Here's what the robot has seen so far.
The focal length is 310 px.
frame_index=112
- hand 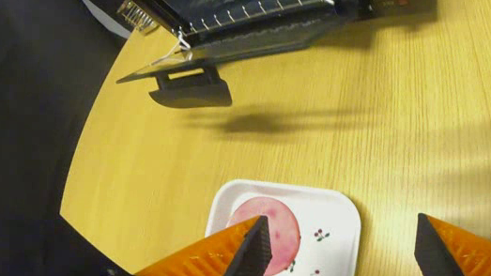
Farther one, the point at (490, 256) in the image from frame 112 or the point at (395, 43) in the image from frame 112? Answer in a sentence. Of the pair the point at (490, 256) in the image from frame 112 and the point at (395, 43) in the image from frame 112, the one farther out is the point at (395, 43) in the image from frame 112.
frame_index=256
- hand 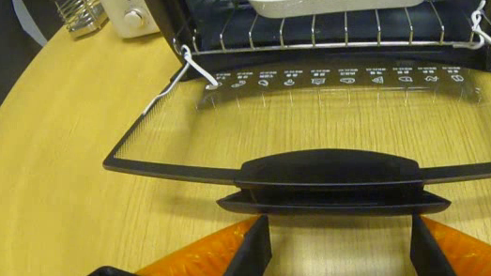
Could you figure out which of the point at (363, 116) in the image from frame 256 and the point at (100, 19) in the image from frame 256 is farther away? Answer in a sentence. From the camera's viewpoint, the farther of the point at (363, 116) in the image from frame 256 and the point at (100, 19) in the image from frame 256 is the point at (100, 19) in the image from frame 256.
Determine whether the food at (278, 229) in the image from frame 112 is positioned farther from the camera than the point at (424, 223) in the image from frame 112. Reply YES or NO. YES
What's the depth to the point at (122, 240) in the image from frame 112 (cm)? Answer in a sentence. The point at (122, 240) in the image from frame 112 lies at roughly 43.7 cm from the camera.
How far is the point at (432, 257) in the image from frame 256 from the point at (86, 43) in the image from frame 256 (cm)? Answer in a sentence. The distance of the point at (432, 257) in the image from frame 256 from the point at (86, 43) in the image from frame 256 is about 49.9 cm.
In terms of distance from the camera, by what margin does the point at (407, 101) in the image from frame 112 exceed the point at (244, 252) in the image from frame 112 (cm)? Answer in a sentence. The additional distance from the camera to the point at (407, 101) in the image from frame 112, beyond the point at (244, 252) in the image from frame 112, is 10.0 cm.
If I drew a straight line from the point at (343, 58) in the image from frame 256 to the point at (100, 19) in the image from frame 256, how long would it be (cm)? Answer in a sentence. The distance of the point at (343, 58) in the image from frame 256 from the point at (100, 19) in the image from frame 256 is about 40.0 cm.
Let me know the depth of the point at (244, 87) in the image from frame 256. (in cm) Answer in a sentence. The point at (244, 87) in the image from frame 256 appears at a camera distance of 24.8 cm.
